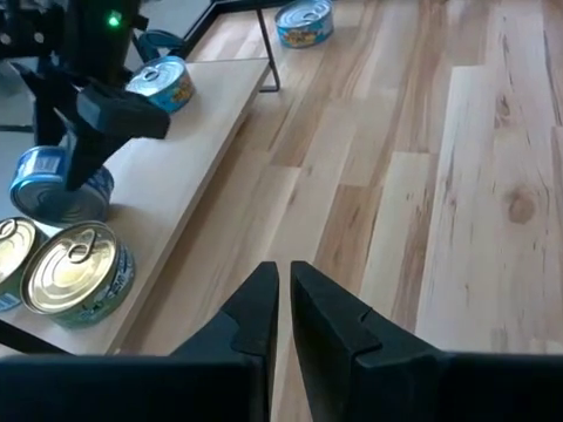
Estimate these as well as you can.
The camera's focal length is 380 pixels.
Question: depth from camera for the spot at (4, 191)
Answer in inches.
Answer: 82.6 inches

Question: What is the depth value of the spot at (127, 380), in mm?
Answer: 33 millimetres

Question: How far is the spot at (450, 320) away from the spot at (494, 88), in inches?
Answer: 10.6 inches

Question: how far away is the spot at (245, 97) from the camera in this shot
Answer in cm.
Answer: 43.8 centimetres

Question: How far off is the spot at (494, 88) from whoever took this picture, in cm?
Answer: 41.6 centimetres

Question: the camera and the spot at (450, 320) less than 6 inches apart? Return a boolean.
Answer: false

